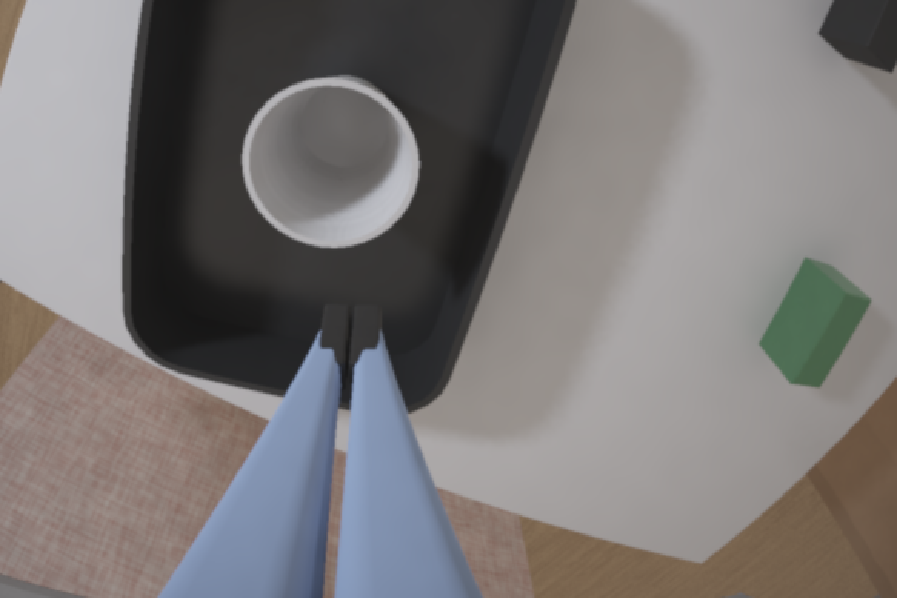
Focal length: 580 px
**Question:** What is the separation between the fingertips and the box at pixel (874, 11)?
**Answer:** Approximately 34.4 cm.

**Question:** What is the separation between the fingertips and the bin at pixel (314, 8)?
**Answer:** Approximately 20.8 cm.

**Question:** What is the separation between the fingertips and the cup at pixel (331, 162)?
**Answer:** Approximately 19.3 cm.

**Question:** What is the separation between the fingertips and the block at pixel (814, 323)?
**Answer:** Approximately 36.3 cm.

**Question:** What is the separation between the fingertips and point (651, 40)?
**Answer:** Approximately 25.8 cm.

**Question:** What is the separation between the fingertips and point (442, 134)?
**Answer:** Approximately 19.8 cm.

